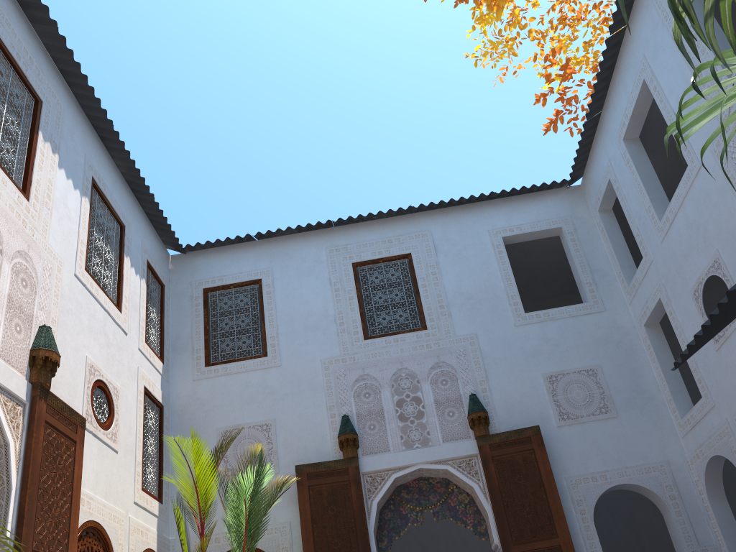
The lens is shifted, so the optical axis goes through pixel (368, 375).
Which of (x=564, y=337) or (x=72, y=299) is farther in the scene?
(x=564, y=337)

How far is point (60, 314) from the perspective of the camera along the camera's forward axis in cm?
431

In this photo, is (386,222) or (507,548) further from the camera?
(386,222)

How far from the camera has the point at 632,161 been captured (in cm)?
562

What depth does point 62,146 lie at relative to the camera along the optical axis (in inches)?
189

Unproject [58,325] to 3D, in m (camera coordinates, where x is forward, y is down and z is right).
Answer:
(4.27, -0.34, -2.10)

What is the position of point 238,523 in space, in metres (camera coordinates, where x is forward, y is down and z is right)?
(4.76, 1.12, -0.98)

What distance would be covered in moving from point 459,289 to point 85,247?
353 cm

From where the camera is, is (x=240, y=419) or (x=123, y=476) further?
(x=240, y=419)

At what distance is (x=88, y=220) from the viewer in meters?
5.01

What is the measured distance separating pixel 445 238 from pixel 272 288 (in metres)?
1.95

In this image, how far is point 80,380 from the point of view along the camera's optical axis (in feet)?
14.6

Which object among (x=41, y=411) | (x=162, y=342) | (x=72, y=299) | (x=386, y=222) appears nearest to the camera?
(x=41, y=411)

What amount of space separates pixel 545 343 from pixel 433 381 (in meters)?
1.17

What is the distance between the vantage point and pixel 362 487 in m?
5.64

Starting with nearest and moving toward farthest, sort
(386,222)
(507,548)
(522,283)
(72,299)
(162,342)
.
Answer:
(72,299)
(507,548)
(162,342)
(386,222)
(522,283)

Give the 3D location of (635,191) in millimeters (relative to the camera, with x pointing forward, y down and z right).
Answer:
(5662, -1654, 2408)

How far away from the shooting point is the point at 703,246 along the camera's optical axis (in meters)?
4.71

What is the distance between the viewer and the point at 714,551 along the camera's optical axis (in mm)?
5148

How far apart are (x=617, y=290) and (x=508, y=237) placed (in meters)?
1.26

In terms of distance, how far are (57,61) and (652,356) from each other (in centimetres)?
567

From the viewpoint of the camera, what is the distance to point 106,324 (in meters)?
5.05

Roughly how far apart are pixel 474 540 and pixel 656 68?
17.2ft
